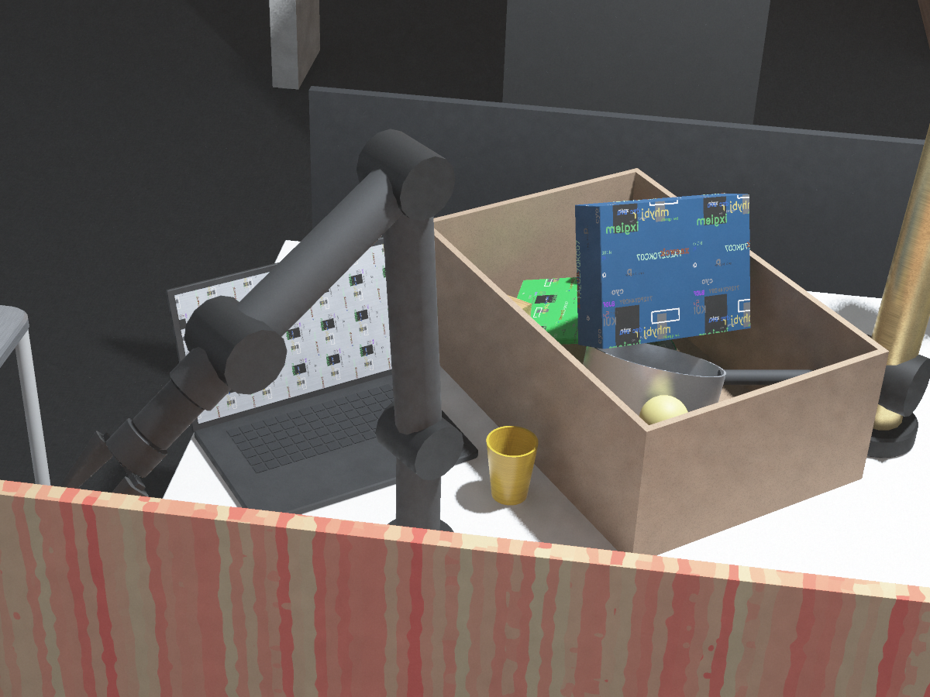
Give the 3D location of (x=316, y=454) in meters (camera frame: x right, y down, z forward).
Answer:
(-0.212, 0.151, 2.299)

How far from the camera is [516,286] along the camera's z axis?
260.0 cm

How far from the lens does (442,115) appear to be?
293.0 centimetres

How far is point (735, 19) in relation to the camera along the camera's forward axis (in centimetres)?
335.9

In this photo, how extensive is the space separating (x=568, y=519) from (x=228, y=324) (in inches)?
27.94

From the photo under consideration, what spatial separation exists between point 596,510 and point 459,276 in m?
0.419

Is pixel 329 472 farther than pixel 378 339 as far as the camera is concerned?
No

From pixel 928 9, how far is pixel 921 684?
4.356 meters

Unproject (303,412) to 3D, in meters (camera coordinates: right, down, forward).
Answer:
(-0.238, 0.094, 2.380)

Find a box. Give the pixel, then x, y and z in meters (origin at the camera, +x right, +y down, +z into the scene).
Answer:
(662, 269), at (0.276, -0.111, 2.256)

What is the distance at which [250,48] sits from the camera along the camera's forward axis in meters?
5.121

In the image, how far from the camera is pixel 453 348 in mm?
2455

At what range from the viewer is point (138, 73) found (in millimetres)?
4939

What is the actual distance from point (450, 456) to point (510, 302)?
32.4cm

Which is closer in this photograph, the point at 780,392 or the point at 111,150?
the point at 780,392

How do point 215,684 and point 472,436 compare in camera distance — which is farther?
point 472,436

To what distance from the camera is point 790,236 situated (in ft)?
9.727

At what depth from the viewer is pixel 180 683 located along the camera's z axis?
1550 millimetres
